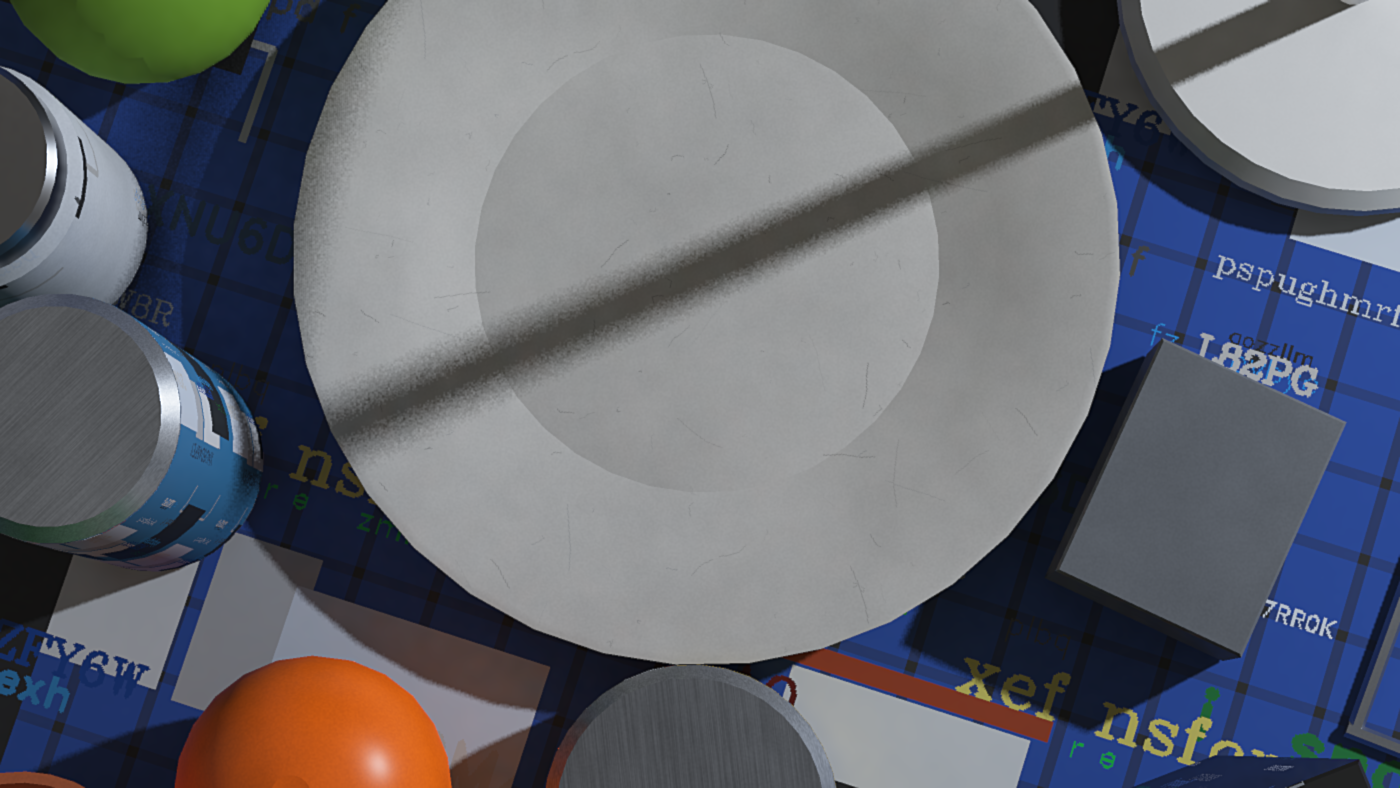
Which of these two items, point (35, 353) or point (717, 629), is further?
point (717, 629)

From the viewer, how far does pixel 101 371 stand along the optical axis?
69.7cm

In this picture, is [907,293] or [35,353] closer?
[35,353]

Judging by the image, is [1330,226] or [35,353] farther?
[1330,226]

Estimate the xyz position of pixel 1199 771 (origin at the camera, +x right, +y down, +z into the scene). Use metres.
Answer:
(0.140, 0.106, 0.752)

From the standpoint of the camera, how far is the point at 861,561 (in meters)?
0.791

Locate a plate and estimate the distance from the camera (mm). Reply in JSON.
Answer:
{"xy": [706, 303], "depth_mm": 815}

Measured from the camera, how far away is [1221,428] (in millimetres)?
775

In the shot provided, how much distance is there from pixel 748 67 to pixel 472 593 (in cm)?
18.3

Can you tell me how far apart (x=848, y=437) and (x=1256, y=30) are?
6.84 inches

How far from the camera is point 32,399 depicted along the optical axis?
2.287 ft

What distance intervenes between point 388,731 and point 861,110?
0.784 ft

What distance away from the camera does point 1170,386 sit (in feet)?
2.549

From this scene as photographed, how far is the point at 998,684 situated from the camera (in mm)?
801

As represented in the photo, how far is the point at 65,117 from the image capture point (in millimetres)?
747

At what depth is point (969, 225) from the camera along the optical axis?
812mm

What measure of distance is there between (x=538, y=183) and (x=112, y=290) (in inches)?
5.23

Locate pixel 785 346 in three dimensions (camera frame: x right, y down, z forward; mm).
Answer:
(26, -14, 812)
